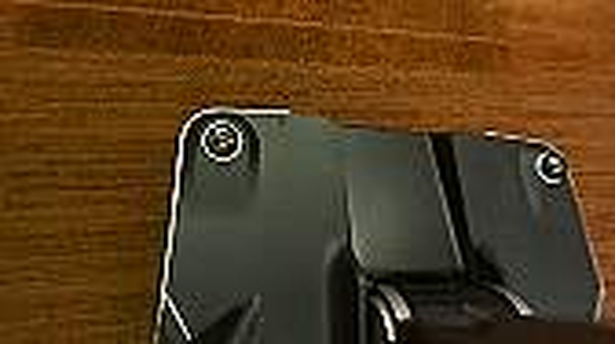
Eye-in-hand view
farther one between the point at <525, 206> and the point at <269, 243>	point at <525, 206>
the point at <452, 93> depth estimate (inches)	36
closer to viewer the point at <488, 298> vs the point at <140, 89>	point at <488, 298>
the point at <239, 140> depth value (inches)	18
the point at <598, 78> camera depth (inches)	42
Euclidean the point at <525, 206>–the point at <488, 298> (inches)	9
